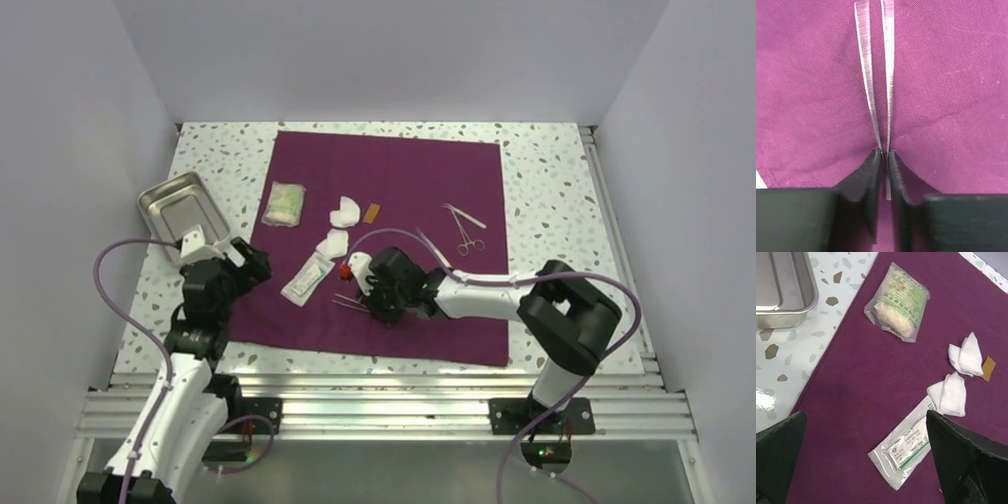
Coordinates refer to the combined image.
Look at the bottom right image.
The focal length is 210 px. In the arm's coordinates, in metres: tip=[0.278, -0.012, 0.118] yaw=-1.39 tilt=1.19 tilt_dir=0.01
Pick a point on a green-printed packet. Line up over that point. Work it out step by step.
Green-printed packet: at (899, 302)
Going straight down, the gripper lands at: (832, 425)
Error right in the image ≈ 0.081 m
Error up in the image ≈ 0.182 m
Image right, in the arm's axes = (cos(yaw), sin(yaw)) = (cos(-1.39), sin(-1.39)) = (0.180, -0.984)
Image up, in the arm's axes = (-sin(yaw), cos(yaw)) = (0.984, 0.180)
Move = error right × image right + error up × image up = 0.081 × (0.180, -0.984) + 0.182 × (0.984, 0.180) = (0.194, -0.047) m
New position = tip + move = (0.278, -0.012) + (0.194, -0.047) = (0.472, -0.059) m
Distance to move = √(0.194² + (-0.047)²) = 0.200 m
Lined up already (within 0.02 m)? 0.200 ≥ 0.02, so no
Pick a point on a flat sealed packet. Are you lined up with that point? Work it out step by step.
Flat sealed packet: at (908, 448)
Going straight down, the gripper lands at: (832, 425)
Error right in the image ≈ 0.103 m
Error up in the image ≈ -0.026 m
Image right, in the arm's axes = (cos(yaw), sin(yaw)) = (cos(-1.39), sin(-1.39)) = (0.180, -0.984)
Image up, in the arm's axes = (-sin(yaw), cos(yaw)) = (0.984, 0.180)
Move = error right × image right + error up × image up = 0.103 × (0.180, -0.984) + (-0.026) × (0.984, 0.180) = (-0.007, -0.106) m
New position = tip + move = (0.278, -0.012) + (-0.007, -0.106) = (0.271, -0.118) m
Distance to move = √((-0.007)² + (-0.106)²) = 0.106 m
Lined up (within 0.02 m)? 0.106 ≥ 0.02, so no
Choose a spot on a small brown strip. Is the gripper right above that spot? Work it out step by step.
Small brown strip: at (989, 369)
Going straight down, the gripper lands at: (832, 425)
Error right in the image ≈ 0.298 m
Error up in the image ≈ 0.120 m
Image right, in the arm's axes = (cos(yaw), sin(yaw)) = (cos(-1.39), sin(-1.39)) = (0.180, -0.984)
Image up, in the arm's axes = (-sin(yaw), cos(yaw)) = (0.984, 0.180)
Move = error right × image right + error up × image up = 0.298 × (0.180, -0.984) + 0.120 × (0.984, 0.180) = (0.172, -0.272) m
New position = tip + move = (0.278, -0.012) + (0.172, -0.272) = (0.450, -0.284) m
Distance to move = √(0.172² + (-0.272)²) = 0.322 m
Lined up (within 0.02 m)? 0.322 ≥ 0.02, so no
